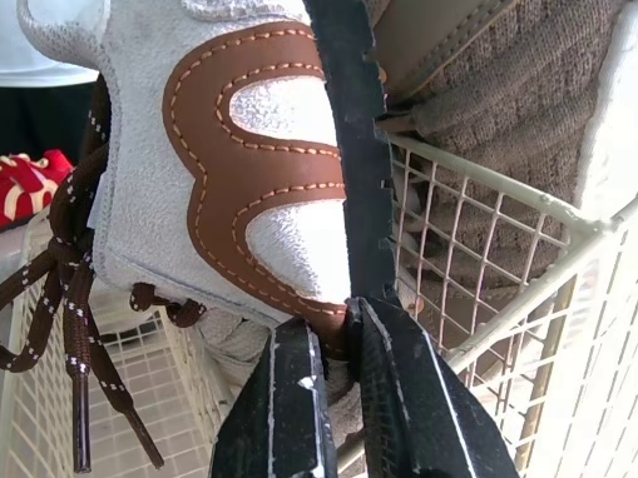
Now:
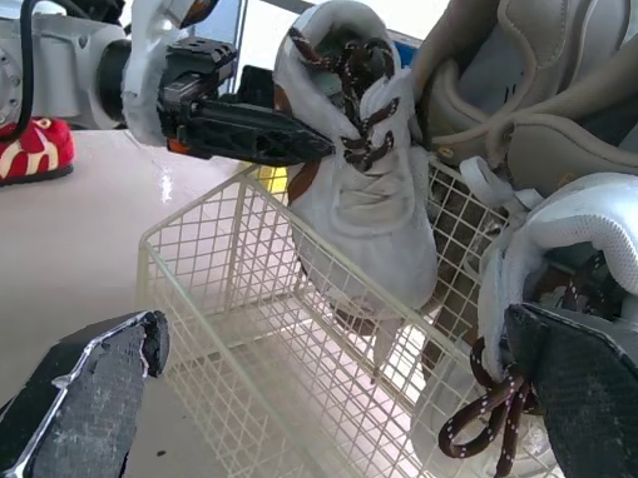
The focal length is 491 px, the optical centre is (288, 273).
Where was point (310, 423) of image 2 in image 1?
hidden
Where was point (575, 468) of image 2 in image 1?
on the gripper
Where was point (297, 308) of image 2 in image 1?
hidden
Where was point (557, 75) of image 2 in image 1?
out of view
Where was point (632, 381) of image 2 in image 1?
on the gripper
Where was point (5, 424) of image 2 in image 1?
on the gripper
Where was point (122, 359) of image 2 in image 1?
on the gripper
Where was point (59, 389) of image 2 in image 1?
on the gripper
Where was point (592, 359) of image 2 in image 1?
on the gripper
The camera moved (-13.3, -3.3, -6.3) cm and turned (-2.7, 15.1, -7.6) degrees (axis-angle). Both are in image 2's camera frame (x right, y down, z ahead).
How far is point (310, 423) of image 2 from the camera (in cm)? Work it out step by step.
In image 1: hidden, so can't triangulate
Depth ~ 32.3 cm
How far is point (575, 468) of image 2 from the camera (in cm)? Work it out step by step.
In image 1: it moves with the camera, so can't triangulate
Depth ~ 8.0 cm
